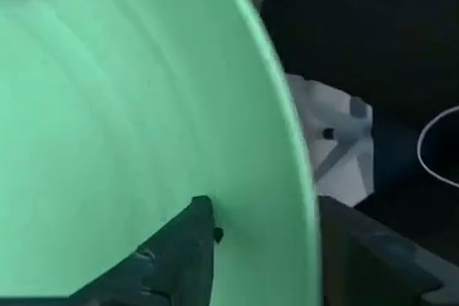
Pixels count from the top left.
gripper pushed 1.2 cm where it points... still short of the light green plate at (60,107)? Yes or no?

Yes

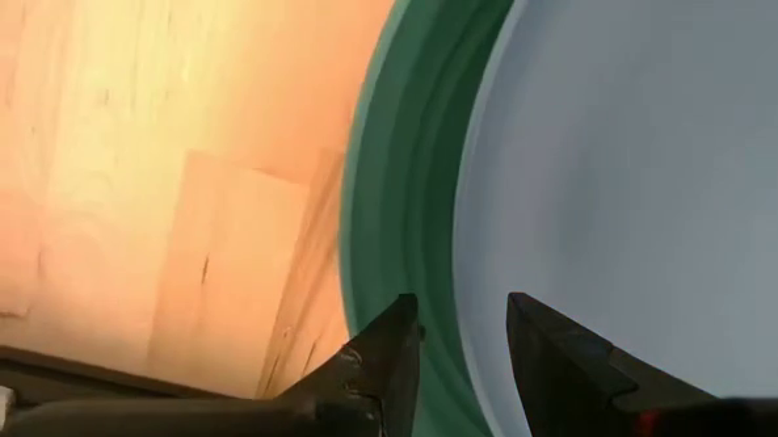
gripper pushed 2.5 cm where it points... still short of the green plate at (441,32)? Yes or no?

Yes

